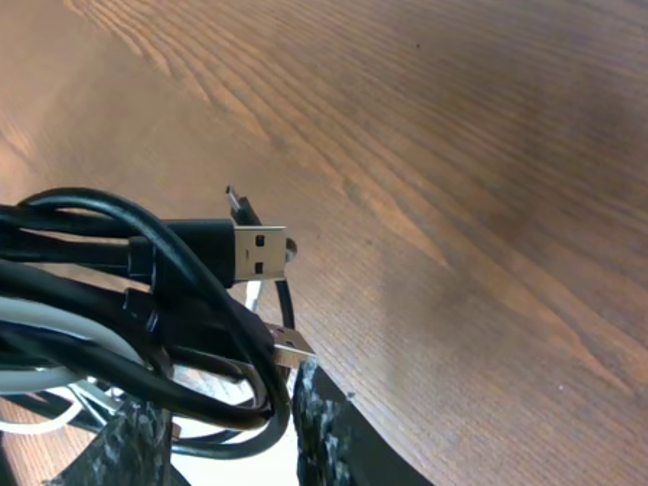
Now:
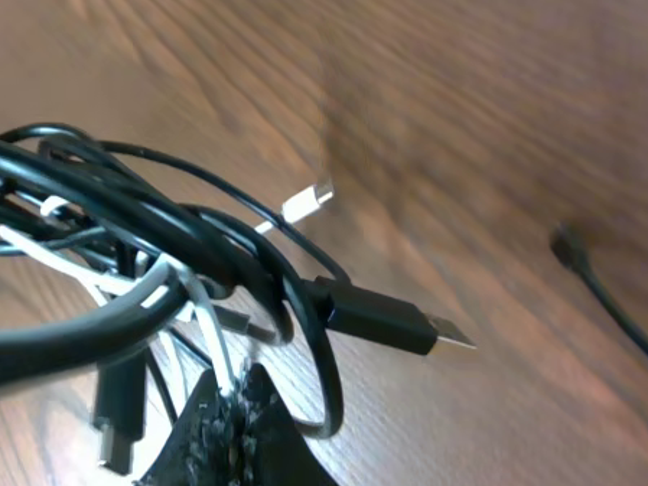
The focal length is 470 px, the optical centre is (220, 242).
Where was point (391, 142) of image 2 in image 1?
[397, 151]
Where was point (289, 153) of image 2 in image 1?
[322, 163]
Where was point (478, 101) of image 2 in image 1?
[459, 122]
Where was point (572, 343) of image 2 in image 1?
[527, 283]
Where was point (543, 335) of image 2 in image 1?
[506, 278]
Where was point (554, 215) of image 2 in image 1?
[513, 196]
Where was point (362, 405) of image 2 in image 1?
[377, 337]
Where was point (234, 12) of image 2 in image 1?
[282, 66]
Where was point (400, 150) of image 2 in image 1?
[403, 157]
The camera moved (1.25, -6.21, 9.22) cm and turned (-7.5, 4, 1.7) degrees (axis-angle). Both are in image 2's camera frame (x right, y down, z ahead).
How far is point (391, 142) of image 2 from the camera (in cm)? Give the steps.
Match in image 1: (397, 151)
Lens distortion: small
With the camera's turn undone = (397, 151) rotated by (7.5, -4, -1.7) degrees = (362, 83)
Shift in y = 83 − 142 = -59 px
Pixels from centre = 83 − 242 = -159 px
Depth = (focal length × move down − pixels from centre × move ahead) ÷ shift = (470 × (-6.21) − (-159) × 9.22) ÷ (-59) = (-2918.7 − (-1465.98)) ÷ (-59) = -1452.72 ÷ (-59) = 24.6 cm
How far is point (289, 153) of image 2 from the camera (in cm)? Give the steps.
Match in image 1: (322, 163)
Lens distortion: small
With the camera's turn undone = (322, 163) rotated by (7.5, -4, -1.7) degrees = (287, 97)
Shift in y = 97 − 153 = -56 px
Pixels from centre = 97 − 242 = -145 px
Depth = (focal length × move down − pixels from centre × move ahead) ÷ shift = (470 × (-6.21) − (-145) × 9.22) ÷ (-56) = (-2918.7 − (-1336.9)) ÷ (-56) = -1581.8 ÷ (-56) = 28.2 cm
